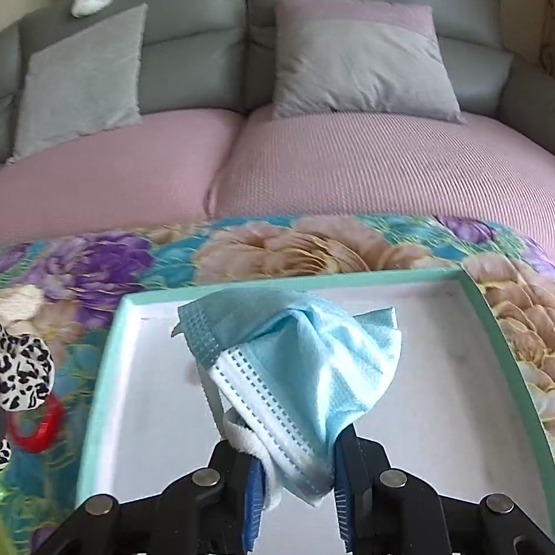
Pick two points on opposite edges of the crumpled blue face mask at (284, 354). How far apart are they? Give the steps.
Physical span ≈ 5.1 cm
Endpoints: (263, 469), (296, 291)
Apparent span = √((296 − 263)² + (469 − 291)²) = 181 px
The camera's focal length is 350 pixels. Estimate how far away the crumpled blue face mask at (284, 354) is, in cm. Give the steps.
Distance = focal length × physical span / apparent span = 350 × 5.1 / 181 = 9.9 cm
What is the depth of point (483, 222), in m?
0.39
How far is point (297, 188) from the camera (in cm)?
44.8
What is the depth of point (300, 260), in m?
0.34
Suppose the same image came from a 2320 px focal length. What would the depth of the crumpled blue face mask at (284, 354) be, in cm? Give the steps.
Distance = focal length × physical span / apparent span = 2320 × 5.1 / 181 = 65.4 cm
